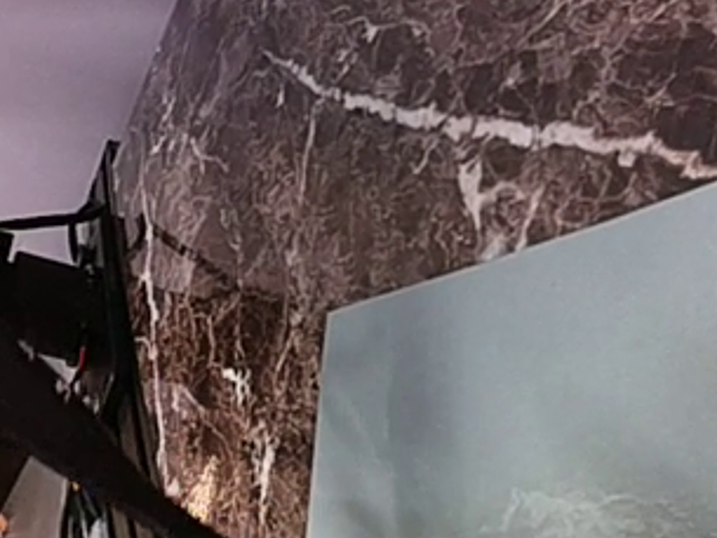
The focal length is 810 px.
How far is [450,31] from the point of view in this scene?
0.221 m

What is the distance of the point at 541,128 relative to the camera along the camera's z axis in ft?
0.581

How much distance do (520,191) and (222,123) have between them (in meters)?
0.241

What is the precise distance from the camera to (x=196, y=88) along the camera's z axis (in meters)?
0.453

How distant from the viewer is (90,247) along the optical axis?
22.22 inches

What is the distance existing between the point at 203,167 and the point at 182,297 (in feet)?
0.223

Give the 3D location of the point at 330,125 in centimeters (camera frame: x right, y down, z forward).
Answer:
(-1.0, -5.0, 27.6)

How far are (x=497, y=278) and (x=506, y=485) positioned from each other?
0.047 metres

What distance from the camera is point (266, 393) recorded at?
0.899 ft

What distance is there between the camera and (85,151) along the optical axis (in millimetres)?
678

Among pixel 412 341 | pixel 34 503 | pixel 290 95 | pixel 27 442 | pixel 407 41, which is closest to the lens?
pixel 27 442

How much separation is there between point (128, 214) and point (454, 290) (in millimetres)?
385

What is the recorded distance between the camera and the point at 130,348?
1.463 feet

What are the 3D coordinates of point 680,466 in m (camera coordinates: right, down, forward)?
(0.053, 0.034, 0.125)

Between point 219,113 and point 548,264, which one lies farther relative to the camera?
point 219,113

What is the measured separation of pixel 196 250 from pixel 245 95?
0.251 feet

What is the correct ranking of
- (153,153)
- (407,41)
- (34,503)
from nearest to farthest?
(407,41)
(153,153)
(34,503)

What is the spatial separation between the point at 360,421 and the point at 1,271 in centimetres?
34.1

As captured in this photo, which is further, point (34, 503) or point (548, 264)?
point (34, 503)

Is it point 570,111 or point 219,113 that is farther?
point 219,113

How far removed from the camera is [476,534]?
0.166 metres

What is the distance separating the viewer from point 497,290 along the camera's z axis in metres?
0.178

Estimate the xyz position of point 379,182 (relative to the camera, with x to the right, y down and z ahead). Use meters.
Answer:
(0.006, -0.026, 0.238)
